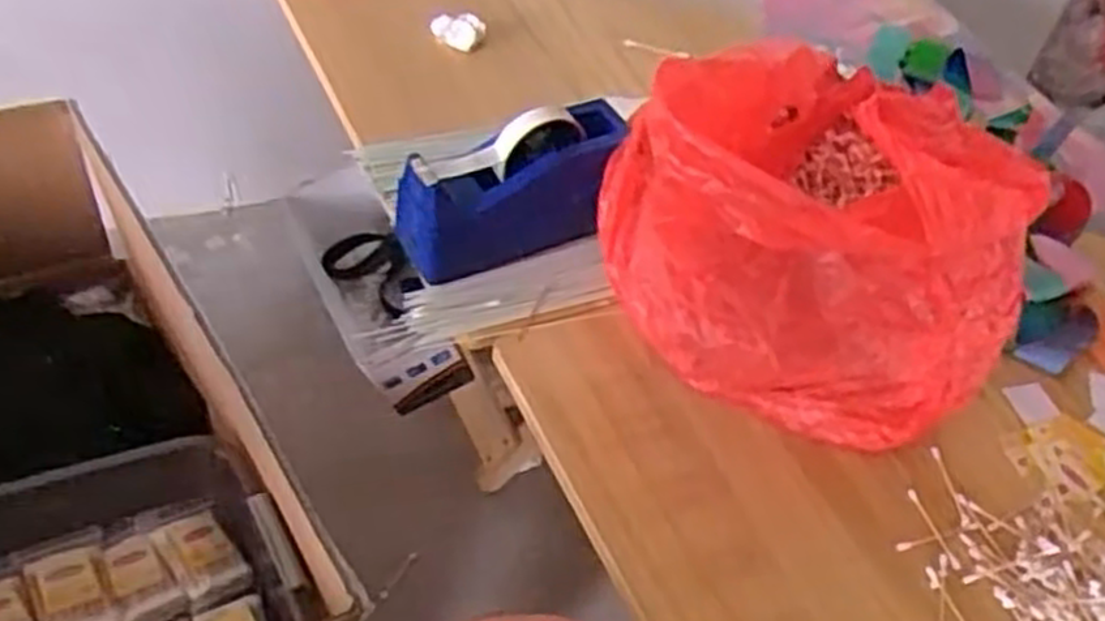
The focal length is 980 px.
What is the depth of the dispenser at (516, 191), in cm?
82.8
